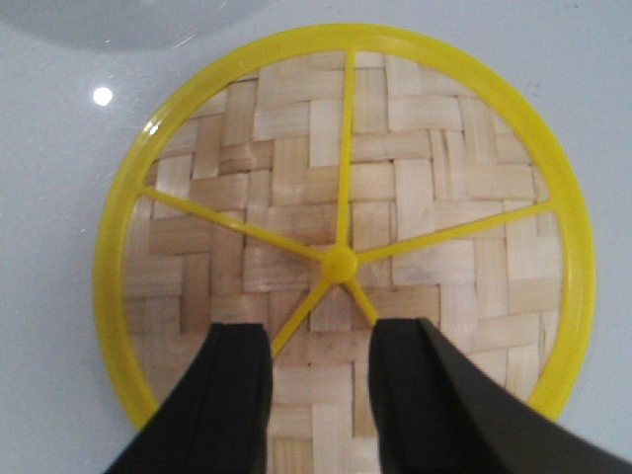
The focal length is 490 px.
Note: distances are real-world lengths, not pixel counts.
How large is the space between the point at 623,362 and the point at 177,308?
0.663 feet

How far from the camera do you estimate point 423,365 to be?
0.097 meters

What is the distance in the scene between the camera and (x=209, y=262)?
0.662 feet

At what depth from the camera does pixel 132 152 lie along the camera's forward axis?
22.2cm

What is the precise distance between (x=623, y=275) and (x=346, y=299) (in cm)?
13.7

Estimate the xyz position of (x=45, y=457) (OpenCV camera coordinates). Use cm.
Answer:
(-12.3, 10.7, 22.6)

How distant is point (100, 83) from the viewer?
0.811 feet

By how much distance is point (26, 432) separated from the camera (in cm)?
22.8

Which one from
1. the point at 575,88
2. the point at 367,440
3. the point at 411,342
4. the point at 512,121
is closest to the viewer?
the point at 411,342

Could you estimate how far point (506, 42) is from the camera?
0.243 metres

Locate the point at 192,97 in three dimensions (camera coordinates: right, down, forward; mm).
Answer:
(-55, -59, 223)

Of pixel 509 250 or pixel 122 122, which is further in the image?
pixel 122 122

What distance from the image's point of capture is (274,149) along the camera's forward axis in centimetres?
20.7

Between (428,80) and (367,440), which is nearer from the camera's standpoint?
(367,440)

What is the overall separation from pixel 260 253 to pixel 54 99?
14.1 cm

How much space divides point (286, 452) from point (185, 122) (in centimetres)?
14.7

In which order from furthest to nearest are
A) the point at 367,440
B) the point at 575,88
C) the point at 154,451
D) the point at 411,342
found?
the point at 575,88
the point at 367,440
the point at 411,342
the point at 154,451

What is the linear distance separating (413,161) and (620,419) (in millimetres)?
151

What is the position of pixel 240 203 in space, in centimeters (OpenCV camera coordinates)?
(-3.0, -0.9, 20.3)

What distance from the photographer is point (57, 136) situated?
0.245m

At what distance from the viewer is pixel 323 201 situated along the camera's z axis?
0.651 feet

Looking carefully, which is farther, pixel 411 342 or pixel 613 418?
pixel 613 418

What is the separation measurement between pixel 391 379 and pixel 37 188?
21.7 cm
